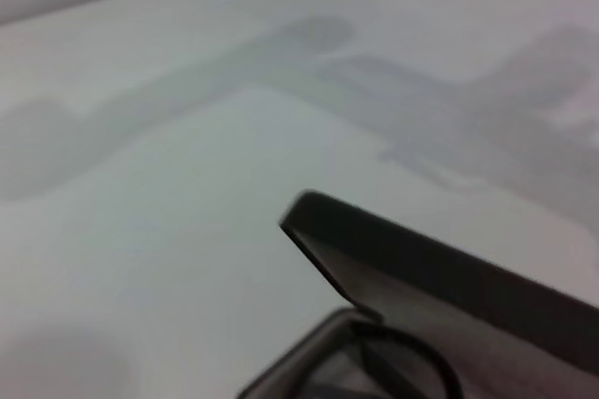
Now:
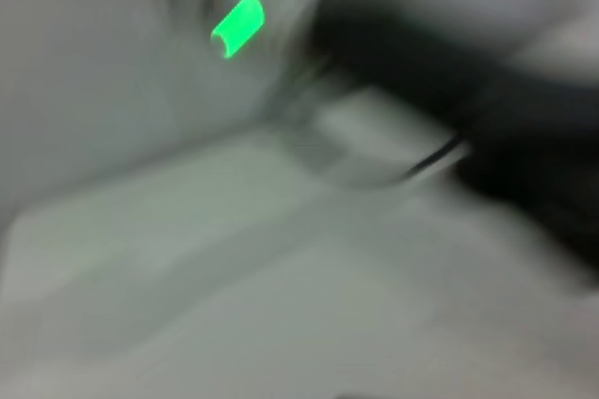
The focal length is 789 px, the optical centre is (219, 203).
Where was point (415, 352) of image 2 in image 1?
[374, 189]
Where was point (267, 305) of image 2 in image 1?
[225, 137]
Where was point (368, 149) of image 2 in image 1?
out of view
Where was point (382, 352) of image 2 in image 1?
[341, 187]
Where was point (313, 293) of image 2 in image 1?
[273, 128]
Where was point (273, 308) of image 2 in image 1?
[232, 140]
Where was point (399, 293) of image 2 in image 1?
[363, 132]
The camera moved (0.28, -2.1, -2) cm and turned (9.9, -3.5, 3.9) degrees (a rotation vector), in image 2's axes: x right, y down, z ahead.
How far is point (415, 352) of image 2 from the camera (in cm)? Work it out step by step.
In image 1: (374, 189)
Lens distortion: small
Corrected for the turn = (374, 189) rotated by (-9.9, 3.5, -3.9) degrees = (430, 314)
Parallax in y = 314 - 352 = -38 px
Pixels from centre = 314 - 203 = 111 px
Depth = (focal length * move down - pixels from centre * move ahead) / parallax = (789 * (-2.1) - 111 * (-2)) / (-38) = (-1656.9 - (-222)) / (-38) = -1434.9 / (-38) = 37.8 cm
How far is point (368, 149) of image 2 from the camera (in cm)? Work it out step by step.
In image 1: out of view, so can't triangulate
Depth ~ 60.4 cm
